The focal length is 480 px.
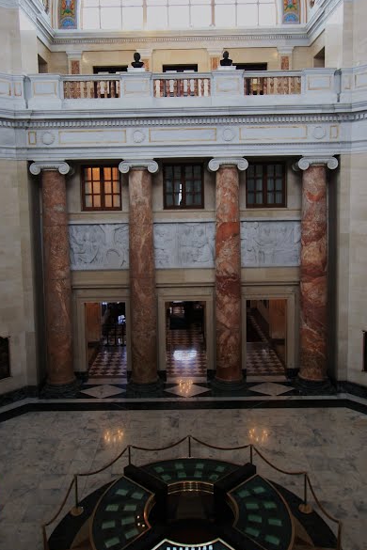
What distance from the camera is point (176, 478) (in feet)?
27.2

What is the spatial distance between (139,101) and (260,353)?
9.18 m

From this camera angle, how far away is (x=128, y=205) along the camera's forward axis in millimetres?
13473

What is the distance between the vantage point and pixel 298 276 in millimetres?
13809

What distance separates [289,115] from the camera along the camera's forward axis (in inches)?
482

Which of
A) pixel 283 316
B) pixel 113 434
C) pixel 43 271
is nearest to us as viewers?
pixel 113 434

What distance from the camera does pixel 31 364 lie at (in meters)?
13.2

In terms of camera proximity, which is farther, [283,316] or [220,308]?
[283,316]

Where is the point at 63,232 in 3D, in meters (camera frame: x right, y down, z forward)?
(-3.22, -1.16, 12.88)

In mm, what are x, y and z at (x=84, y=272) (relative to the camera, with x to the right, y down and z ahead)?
(-2833, -113, 13800)

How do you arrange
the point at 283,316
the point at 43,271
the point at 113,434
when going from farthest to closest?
the point at 283,316, the point at 43,271, the point at 113,434

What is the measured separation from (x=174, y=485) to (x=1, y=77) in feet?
33.2

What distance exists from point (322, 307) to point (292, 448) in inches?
157

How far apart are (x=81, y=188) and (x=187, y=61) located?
19.0 ft

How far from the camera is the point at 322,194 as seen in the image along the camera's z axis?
1268cm

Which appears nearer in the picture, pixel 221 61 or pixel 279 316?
pixel 221 61

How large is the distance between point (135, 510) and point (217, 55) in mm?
13344

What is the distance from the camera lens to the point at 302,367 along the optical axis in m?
13.5

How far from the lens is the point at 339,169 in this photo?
12.6m

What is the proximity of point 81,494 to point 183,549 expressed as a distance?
2828 millimetres

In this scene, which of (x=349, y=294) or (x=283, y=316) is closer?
(x=349, y=294)

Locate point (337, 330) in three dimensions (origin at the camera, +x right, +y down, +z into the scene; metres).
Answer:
(4.09, 1.44, 13.16)

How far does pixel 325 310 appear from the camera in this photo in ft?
42.9
